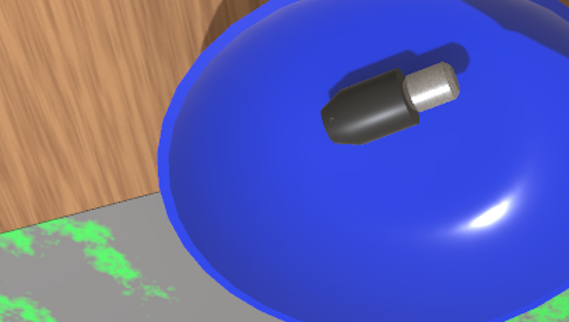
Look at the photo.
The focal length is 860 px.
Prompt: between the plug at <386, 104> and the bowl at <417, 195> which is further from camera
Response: The bowl

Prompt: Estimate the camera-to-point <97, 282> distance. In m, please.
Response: 0.310 m

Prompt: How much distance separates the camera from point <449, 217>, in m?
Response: 0.276 m

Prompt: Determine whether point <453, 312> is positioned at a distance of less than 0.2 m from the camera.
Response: Nope

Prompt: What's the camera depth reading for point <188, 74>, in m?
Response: 0.218 m

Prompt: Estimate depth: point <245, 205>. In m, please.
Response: 0.267 m

